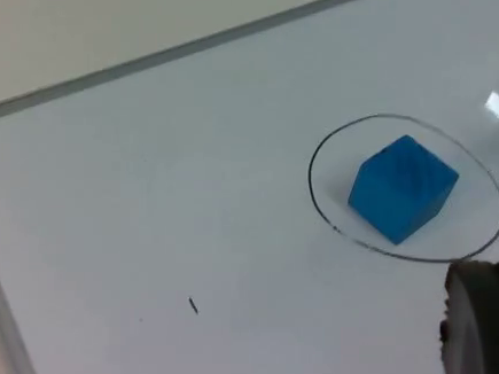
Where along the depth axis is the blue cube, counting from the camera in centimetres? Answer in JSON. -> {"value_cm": 47.7}
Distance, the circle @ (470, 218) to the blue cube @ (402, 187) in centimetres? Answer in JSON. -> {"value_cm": 8.2}
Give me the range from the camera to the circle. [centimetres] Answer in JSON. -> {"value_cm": 52.2}
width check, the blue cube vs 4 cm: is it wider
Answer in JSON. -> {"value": true}
